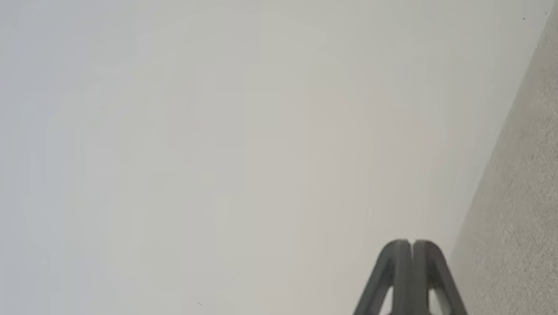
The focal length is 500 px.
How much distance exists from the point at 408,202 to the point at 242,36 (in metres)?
0.32

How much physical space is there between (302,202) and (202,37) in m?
0.26

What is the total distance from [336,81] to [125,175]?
320mm

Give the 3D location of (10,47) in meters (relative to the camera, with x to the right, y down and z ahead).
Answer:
(-0.314, -0.130, 0.685)

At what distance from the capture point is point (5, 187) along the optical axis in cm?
78.3

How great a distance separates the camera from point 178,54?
0.65 meters

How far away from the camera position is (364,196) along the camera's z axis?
707 mm

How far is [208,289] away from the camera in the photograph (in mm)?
818

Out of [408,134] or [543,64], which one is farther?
[408,134]

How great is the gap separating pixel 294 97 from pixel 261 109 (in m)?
0.05

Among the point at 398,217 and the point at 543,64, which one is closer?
the point at 543,64

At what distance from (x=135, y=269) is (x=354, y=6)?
51.2 centimetres

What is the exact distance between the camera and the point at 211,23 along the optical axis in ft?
2.06

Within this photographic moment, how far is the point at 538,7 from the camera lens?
21.52 inches

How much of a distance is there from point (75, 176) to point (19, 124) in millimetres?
92

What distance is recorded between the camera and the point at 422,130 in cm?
65.0

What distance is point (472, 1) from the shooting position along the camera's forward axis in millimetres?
559

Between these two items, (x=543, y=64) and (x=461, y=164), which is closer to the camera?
(x=543, y=64)

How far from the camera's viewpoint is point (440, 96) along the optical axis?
2.049 ft

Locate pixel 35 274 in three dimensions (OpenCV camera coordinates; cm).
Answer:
(-35.7, 17.7, 84.7)

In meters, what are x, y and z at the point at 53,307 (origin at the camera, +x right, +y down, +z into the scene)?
(-0.344, 0.236, 0.874)
